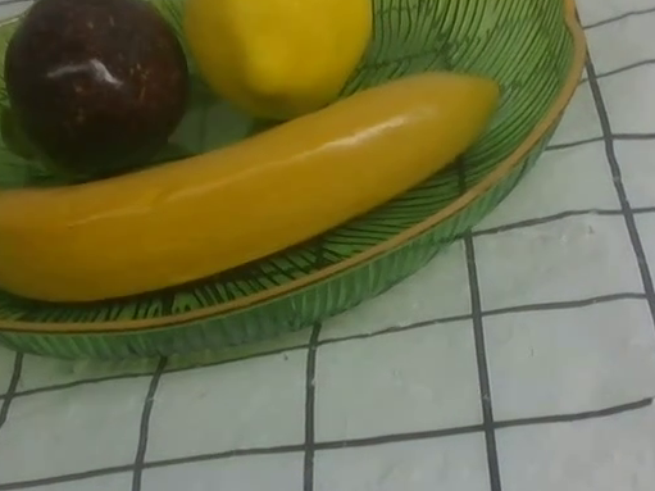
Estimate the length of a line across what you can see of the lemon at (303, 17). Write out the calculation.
Actual span ≈ 6.3 cm
Endpoints: (185, 17), (371, 17)
Span in the image = 371 - 185 = 186 px
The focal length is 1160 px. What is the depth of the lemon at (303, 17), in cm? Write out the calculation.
Distance from the camera = focal length * actual span / span in the image = 1160 * 6.3 / 186 = 39.3 cm
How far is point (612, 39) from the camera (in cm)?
42.7
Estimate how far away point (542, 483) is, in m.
0.286
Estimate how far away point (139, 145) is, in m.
0.394
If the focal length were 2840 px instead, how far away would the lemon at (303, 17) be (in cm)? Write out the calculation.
Distance from the camera = focal length * actual span / span in the image = 2840 * 6.3 / 186 = 96.2 cm
